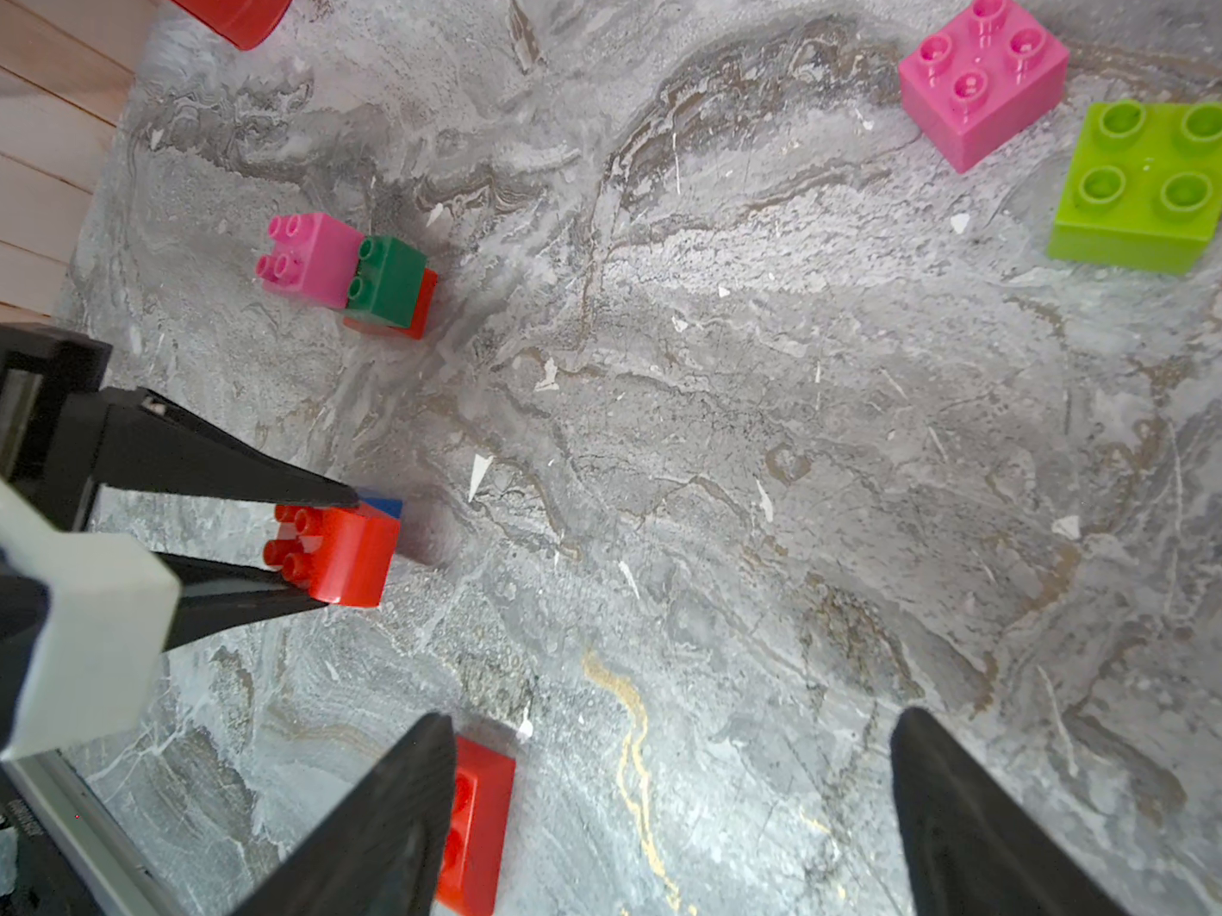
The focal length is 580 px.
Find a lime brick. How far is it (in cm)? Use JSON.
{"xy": [1155, 158], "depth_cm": 14.1}
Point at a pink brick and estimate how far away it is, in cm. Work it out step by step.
Position in the image: (982, 80)
Endpoints: (944, 27), (1025, 128)
Apparent size = sqrt((1025 - 944)^2 + (128 - 27)^2) = 129 px
True size ≈ 3.7 cm
Depth = focal length * true size / apparent size = 580 * 3.7 / 129 = 16.6 cm
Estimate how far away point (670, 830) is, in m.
0.182
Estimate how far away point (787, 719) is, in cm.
17.3
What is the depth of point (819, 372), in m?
0.189
